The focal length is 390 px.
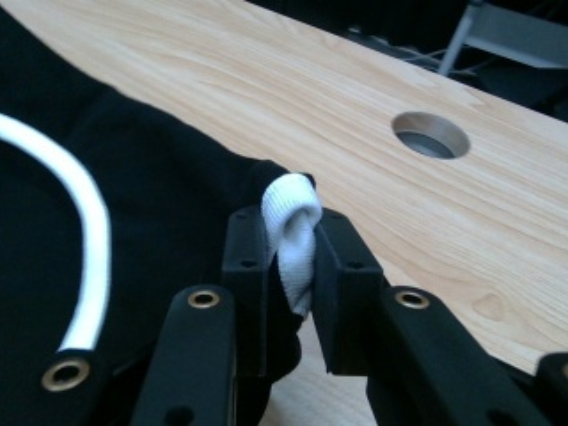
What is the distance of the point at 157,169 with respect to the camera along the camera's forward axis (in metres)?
0.172

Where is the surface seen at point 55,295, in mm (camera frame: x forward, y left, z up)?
(130, 81, -29)

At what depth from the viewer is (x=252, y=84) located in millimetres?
272

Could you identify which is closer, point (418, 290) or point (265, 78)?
point (418, 290)

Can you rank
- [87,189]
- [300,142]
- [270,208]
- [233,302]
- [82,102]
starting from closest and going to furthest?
[233,302], [270,208], [87,189], [82,102], [300,142]

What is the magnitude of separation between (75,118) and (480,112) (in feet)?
0.876

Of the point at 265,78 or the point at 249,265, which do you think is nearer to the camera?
the point at 249,265

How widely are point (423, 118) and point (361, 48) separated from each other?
0.100 meters

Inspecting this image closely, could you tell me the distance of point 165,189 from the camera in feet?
0.558

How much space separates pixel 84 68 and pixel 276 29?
167 mm

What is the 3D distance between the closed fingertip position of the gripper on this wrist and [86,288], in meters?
0.072

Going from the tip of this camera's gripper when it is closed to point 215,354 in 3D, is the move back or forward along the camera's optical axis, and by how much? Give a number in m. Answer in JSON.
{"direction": "back", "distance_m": 0.057}

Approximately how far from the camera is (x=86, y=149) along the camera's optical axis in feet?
0.584

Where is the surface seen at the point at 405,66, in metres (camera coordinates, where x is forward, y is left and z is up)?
(0.322, -0.098, 0.119)

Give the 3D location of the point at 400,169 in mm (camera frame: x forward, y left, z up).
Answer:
(231, -67, 25)

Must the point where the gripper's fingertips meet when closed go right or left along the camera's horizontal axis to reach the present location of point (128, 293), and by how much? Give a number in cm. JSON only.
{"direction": "left", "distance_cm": 5.6}

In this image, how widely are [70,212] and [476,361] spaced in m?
0.163

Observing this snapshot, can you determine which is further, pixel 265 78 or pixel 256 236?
pixel 265 78

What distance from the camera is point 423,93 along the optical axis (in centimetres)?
29.6

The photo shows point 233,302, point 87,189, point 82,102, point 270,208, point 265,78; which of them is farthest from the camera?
point 265,78

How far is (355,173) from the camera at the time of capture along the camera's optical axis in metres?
0.224

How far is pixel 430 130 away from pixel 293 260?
0.675ft

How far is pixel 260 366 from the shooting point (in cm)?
7.6

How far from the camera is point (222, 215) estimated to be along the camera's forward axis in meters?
0.164

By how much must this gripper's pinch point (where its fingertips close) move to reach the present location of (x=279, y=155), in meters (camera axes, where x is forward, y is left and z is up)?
(0.112, 0.002, 0.042)

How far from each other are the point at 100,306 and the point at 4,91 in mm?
148

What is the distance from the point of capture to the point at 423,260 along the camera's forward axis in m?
0.188
